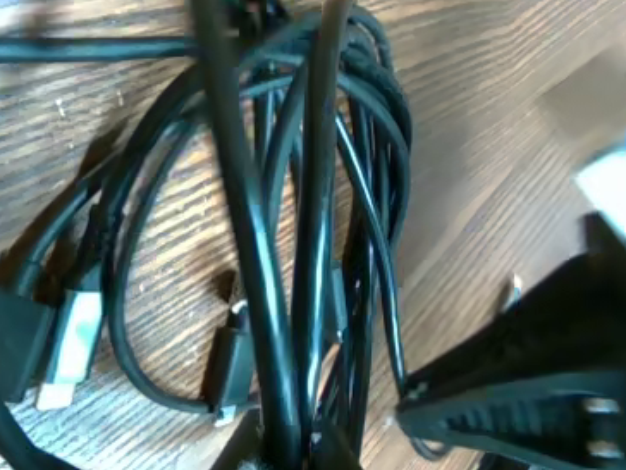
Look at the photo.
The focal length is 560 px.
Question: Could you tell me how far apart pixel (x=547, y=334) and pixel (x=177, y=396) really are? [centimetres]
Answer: 11.0 centimetres

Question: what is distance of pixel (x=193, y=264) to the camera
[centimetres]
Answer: 13.8 centimetres

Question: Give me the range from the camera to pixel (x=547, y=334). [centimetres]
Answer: 17.0 centimetres

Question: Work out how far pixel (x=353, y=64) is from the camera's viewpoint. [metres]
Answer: 0.147 metres

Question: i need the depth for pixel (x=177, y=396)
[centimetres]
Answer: 14.2 centimetres

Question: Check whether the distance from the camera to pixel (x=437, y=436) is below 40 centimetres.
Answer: Yes

